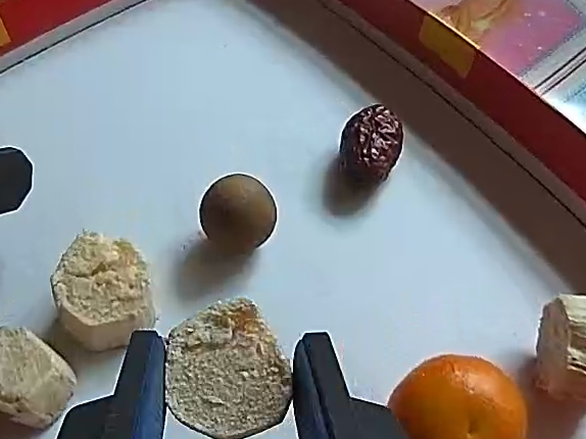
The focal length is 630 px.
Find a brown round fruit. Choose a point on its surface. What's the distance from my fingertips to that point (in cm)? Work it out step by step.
Where the fingertips would meet: pixel (223, 369), depth ≈ 12.9 cm
Brown round fruit: pixel (239, 208), depth ≈ 17.0 cm
Ahead = object depth - fingertip depth = 17.0 - 12.9 = 4.1 cm
Right of the fingertips ≈ 0.4 cm
Down from the fingertips ≈ -3.3 cm
Distance = √(ahead² + right² + down²) = √(4.1² + 0.4² + (-3.3)²) = 5.3 cm
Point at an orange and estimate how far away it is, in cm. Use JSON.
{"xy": [459, 411], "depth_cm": 12.1}
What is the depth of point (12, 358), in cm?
15.5
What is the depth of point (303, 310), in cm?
17.1
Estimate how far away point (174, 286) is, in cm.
18.0
